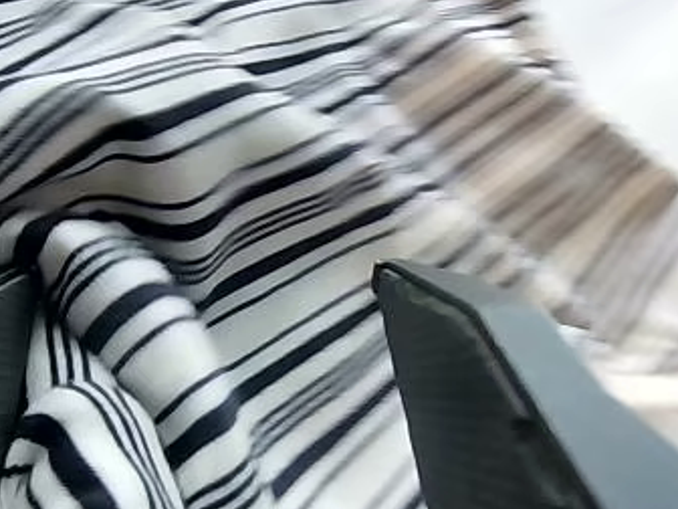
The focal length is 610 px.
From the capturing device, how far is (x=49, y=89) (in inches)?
3.33

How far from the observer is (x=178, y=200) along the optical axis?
0.343 ft

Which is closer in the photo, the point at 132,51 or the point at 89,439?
the point at 89,439

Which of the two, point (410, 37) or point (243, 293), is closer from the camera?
point (243, 293)

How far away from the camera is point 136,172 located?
97 millimetres

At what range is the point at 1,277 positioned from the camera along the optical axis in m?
0.075

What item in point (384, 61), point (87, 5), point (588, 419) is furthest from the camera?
point (384, 61)

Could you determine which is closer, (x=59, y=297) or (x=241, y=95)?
(x=59, y=297)

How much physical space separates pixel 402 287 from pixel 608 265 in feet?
0.611

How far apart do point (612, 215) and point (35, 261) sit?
23.5 cm

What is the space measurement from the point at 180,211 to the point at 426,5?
16.1 cm

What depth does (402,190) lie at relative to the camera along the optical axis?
165 mm

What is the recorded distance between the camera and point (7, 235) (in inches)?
3.27

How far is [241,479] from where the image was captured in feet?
0.304

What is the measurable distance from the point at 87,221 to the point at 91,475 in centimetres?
3.8

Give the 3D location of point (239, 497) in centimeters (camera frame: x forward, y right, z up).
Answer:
(9.2, -1.5, -3.7)

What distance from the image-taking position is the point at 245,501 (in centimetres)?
9.3

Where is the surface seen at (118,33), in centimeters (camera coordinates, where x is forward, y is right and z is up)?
(11.2, -4.2, 4.3)

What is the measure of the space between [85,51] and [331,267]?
2.73 inches

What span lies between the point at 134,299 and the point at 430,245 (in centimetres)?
9.7

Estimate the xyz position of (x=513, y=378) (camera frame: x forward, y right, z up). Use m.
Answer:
(0.068, 0.017, -0.013)

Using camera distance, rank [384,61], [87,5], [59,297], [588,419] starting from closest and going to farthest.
[588,419] → [59,297] → [87,5] → [384,61]

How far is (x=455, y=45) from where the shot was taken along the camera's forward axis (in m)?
0.225
